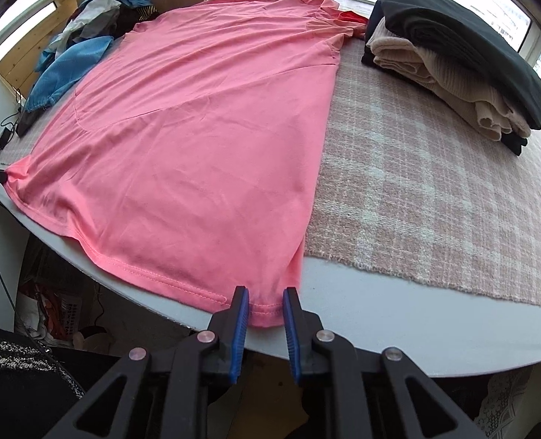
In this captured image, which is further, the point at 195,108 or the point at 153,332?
the point at 153,332

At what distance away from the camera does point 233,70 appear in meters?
0.208

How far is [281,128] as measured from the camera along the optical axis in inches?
6.85

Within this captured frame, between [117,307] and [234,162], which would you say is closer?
[234,162]

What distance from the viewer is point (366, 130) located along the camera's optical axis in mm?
172

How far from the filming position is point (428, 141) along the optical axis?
0.169 m

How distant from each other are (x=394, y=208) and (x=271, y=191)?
8.9 cm

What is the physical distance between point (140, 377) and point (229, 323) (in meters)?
0.045

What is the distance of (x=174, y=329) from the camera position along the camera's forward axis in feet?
3.005

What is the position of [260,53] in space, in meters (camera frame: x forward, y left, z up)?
(0.215, 0.010, 0.195)

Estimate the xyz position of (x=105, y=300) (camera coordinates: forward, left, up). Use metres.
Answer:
(0.972, 0.914, -0.435)

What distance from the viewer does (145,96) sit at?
0.685 ft

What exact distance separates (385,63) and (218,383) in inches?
12.61

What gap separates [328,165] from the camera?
0.161 meters

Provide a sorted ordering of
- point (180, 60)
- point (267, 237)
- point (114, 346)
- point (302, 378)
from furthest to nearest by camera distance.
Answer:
point (114, 346)
point (180, 60)
point (267, 237)
point (302, 378)

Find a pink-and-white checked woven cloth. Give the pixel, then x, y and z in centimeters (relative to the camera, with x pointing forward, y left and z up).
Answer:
(432, 194), at (14.9, -12.9, 2.2)

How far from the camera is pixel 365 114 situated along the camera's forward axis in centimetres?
18.0

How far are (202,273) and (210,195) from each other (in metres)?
0.055
